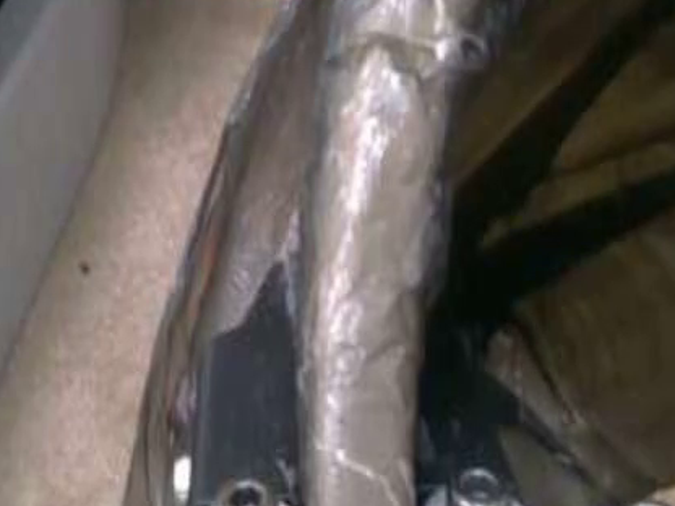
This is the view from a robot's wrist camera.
1. what depth is the spot at (28, 403) at
71.1 cm.
2. What is the depth value of the spot at (68, 80)?
82.0 cm.
3. Is the spot at (41, 407) set back farther from the camera than the spot at (164, 93)? (yes/no)
No.
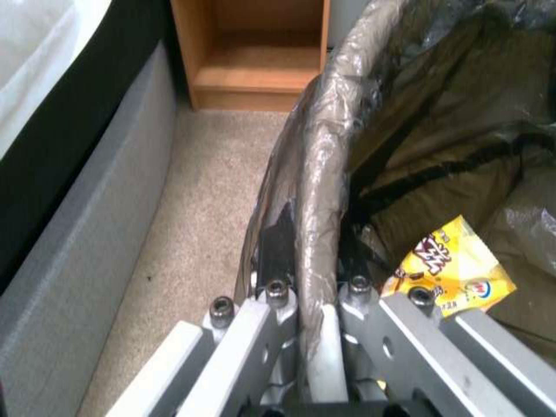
4. what depth is the spot at (126, 286) at
58.2 cm.
5. What is the depth value of the spot at (70, 66)?
38.6 cm.
6. Is the spot at (50, 211) set back farther from the camera than the spot at (114, 23)? (yes/no)
No.
